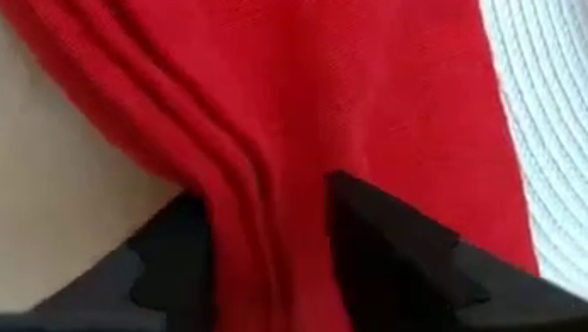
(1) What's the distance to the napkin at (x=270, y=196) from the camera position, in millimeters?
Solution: 109
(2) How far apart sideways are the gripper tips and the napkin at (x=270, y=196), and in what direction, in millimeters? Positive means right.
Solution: -1
